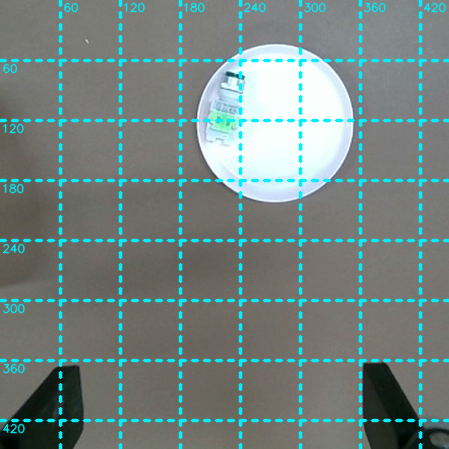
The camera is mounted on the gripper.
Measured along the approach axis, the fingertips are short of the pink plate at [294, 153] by 16.9 inches.
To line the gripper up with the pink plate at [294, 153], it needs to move 2.5 inches right.
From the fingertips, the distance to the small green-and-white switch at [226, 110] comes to 16.5 inches.
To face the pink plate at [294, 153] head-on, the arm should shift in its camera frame up.
